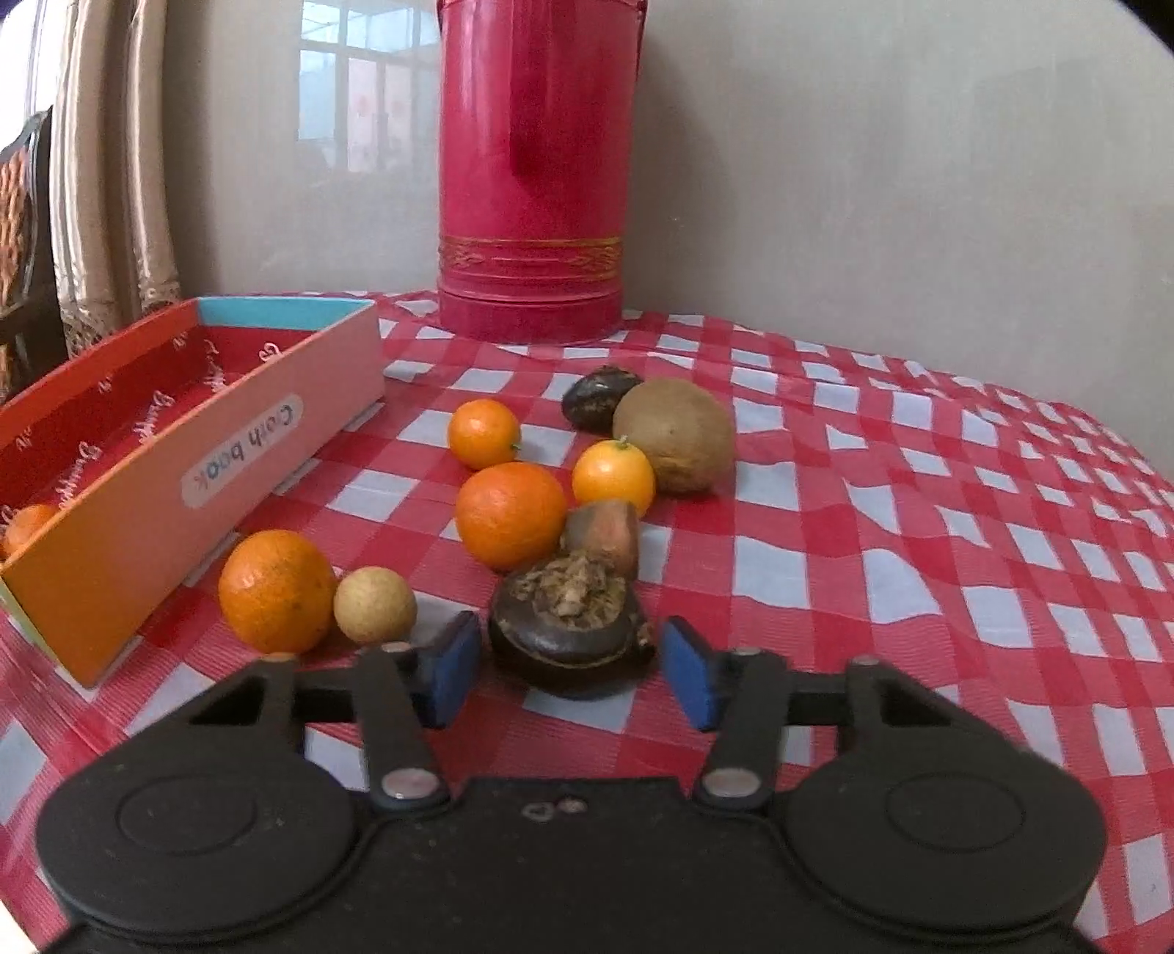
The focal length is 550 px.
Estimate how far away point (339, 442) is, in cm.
26.3
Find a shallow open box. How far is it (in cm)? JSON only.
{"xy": [111, 529], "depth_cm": 13.3}
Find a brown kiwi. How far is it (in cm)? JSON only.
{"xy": [672, 435], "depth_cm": 21.7}
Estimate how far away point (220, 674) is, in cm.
14.3
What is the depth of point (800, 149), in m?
0.37
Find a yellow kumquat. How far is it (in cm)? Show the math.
Position in the image: (613, 475)
Edge pixels: (574, 466), (656, 483)
Apparent size = sqrt((656 - 574)^2 + (483 - 466)^2) = 84 px
Real size: about 3.2 cm
Distance = focal length * real size / apparent size = 550 * 3.2 / 84 = 21.0 cm
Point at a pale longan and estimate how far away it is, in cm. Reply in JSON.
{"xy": [375, 606], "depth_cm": 14.6}
